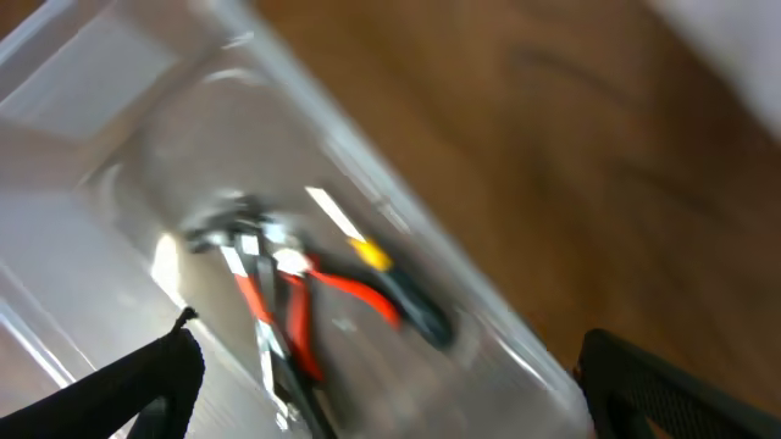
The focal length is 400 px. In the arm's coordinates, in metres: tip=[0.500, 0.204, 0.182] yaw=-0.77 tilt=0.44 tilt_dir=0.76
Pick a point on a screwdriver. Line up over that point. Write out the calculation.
Screwdriver: at (397, 287)
Where the gripper would land: (383, 271)
Offset right in the picture ≈ 0.009 m
Offset up in the picture ≈ -0.011 m
Picture right, in the arm's axes = (cos(yaw), sin(yaw)) = (cos(-0.77), sin(-0.77)) = (0.718, -0.696)
Picture up, in the arm's axes = (-sin(yaw), cos(yaw)) = (0.696, 0.718)
Move = offset right · picture right + offset up · picture up = 0.009 · (0.718, -0.696) + (-0.011) · (0.696, 0.718) = (-0.001, -0.014) m
Goal = tip + move = (0.500, 0.204) + (-0.001, -0.014) = (0.499, 0.190) m
Length of the move = √((-0.001)² + (-0.014)²) = 0.014 m
Lined up to begin with (within 0.02 m)? 0.014 < 0.02, so yes
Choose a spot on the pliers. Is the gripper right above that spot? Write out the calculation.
Pliers: at (300, 323)
Where the gripper would land: (383, 271)
Offset right in the picture ≈ -0.059 m
Offset up in the picture ≈ -0.039 m
Picture right, in the arm's axes = (cos(yaw), sin(yaw)) = (cos(-0.77), sin(-0.77)) = (0.718, -0.696)
Picture up, in the arm's axes = (-sin(yaw), cos(yaw)) = (0.696, 0.718)
Move = offset right · picture right + offset up · picture up = -0.059 · (0.718, -0.696) + (-0.039) · (0.696, 0.718) = (-0.070, 0.013) m
Goal = tip + move = (0.500, 0.204) + (-0.070, 0.013) = (0.430, 0.217) m
Length of the move = √((-0.070)² + 0.013²) = 0.071 m
Lined up (within 0.02 m)? 0.071 ≥ 0.02, so no
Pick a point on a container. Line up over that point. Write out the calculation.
Container: at (73, 134)
Where the gripper would land: (383, 271)
Offset right in the picture ≈ -0.202 m
Offset up in the picture ≈ 0.091 m
Picture right, in the arm's axes = (cos(yaw), sin(yaw)) = (cos(-0.77), sin(-0.77)) = (0.718, -0.696)
Picture up, in the arm's axes = (-sin(yaw), cos(yaw)) = (0.696, 0.718)
Move = offset right · picture right + offset up · picture up = -0.202 · (0.718, -0.696) + 0.091 · (0.696, 0.718) = (-0.082, 0.206) m
Goal = tip + move = (0.500, 0.204) + (-0.082, 0.206) = (0.418, 0.410) m
Length of the move = √((-0.082)² + 0.206²) = 0.222 m
Lined up to begin with (within 0.02 m)? 0.222 ≥ 0.02, so no
